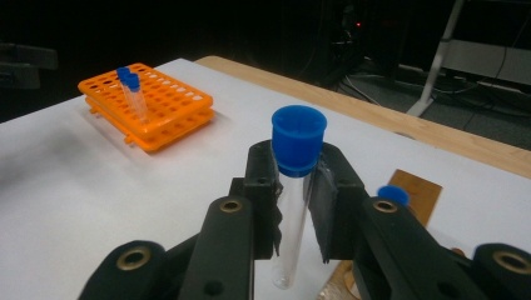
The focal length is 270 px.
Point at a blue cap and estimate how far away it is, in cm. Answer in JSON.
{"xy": [299, 121], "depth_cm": 7.0}
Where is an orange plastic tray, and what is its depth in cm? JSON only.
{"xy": [178, 103], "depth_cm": 40.7}
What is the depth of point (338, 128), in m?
0.42
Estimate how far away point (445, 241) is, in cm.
26.3
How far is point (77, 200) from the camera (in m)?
0.33
